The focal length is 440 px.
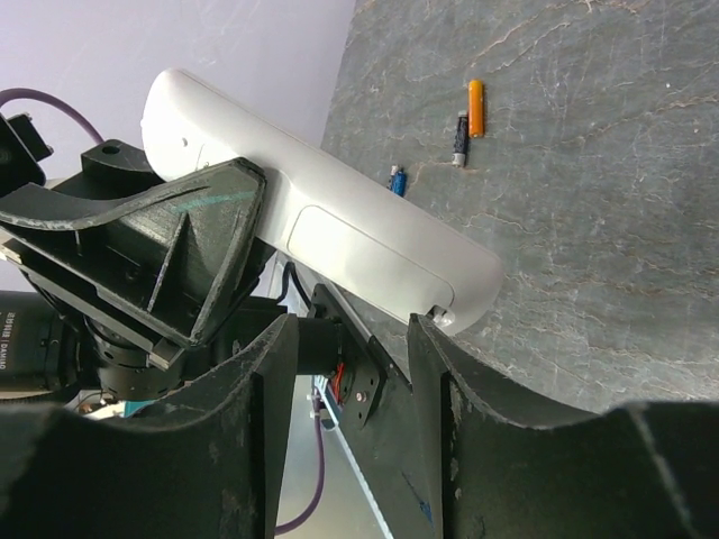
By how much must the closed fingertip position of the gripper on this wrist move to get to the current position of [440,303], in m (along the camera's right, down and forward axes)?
(0.031, -0.007, 0.003)

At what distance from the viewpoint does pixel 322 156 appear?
149 mm

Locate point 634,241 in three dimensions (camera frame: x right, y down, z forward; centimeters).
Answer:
(13.8, -1.4, 21.7)

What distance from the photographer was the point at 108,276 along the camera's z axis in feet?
0.59

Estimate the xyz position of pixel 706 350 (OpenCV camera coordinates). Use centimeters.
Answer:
(14.9, 3.4, 18.5)

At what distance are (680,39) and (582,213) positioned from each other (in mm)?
91

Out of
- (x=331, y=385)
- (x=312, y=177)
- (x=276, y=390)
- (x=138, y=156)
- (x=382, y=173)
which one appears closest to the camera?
(x=276, y=390)

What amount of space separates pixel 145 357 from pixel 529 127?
0.889ft

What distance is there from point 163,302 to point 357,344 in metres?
0.28

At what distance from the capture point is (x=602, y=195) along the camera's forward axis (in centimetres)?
23.5

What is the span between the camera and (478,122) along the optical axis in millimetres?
321

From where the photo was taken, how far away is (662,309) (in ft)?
0.66

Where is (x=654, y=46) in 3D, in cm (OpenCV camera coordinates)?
(14.9, -11.2, 21.8)

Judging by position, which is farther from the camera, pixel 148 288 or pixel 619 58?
pixel 619 58

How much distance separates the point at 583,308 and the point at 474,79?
200mm

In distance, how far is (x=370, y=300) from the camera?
0.544 ft

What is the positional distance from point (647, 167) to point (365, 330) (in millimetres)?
297

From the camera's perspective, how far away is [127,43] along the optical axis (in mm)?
554

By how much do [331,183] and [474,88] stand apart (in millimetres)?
230

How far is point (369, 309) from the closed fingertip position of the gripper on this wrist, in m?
0.31

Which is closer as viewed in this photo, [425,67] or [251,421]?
[251,421]

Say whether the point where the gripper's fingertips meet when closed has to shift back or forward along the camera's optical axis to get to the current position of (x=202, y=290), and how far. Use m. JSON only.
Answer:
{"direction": "forward", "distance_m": 0.029}

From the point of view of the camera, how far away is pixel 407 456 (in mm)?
363

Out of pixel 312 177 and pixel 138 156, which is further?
pixel 138 156

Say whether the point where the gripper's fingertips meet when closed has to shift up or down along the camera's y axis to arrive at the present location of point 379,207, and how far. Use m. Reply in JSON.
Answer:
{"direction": "up", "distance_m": 0.039}

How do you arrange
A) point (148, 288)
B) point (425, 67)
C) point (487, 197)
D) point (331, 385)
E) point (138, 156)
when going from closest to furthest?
point (148, 288) → point (138, 156) → point (487, 197) → point (425, 67) → point (331, 385)

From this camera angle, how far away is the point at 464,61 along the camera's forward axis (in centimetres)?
35.4
